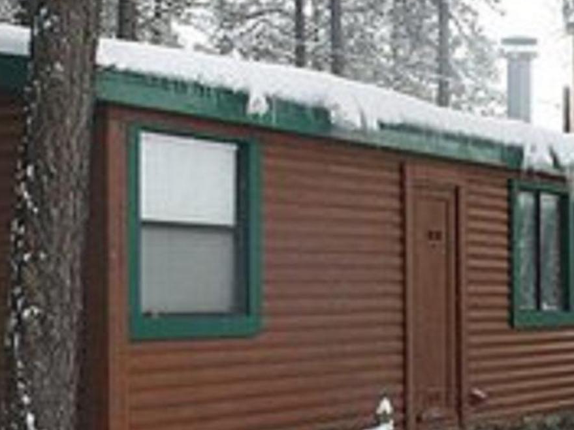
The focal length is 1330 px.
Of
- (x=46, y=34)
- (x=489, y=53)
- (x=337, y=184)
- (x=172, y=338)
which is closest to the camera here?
(x=46, y=34)

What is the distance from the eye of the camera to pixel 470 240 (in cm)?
1127

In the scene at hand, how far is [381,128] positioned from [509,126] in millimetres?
2223

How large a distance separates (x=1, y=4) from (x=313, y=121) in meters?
19.1

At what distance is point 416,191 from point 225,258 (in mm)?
2422

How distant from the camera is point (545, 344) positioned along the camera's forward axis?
12.2 metres

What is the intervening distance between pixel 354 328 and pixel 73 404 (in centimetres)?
329

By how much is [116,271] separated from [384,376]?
3015mm

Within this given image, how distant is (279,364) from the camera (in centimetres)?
903

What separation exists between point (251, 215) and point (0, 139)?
161 centimetres

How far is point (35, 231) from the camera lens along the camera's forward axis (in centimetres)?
684

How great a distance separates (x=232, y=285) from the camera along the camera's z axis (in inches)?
343

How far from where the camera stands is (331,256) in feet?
31.3

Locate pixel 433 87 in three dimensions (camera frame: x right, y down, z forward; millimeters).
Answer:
(3530, -3069, 32041)

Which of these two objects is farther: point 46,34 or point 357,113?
point 357,113

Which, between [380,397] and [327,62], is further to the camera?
[327,62]

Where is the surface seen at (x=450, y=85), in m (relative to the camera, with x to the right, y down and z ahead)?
(3.87, -3.06, 31.44)

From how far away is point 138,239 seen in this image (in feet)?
26.0

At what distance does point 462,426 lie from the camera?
10.9 metres

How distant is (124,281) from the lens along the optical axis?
7812 mm

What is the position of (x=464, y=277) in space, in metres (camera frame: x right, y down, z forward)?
(1.48, 0.52, 11.08)

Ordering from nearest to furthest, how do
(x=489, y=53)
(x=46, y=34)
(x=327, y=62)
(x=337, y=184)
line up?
(x=46, y=34) < (x=337, y=184) < (x=327, y=62) < (x=489, y=53)
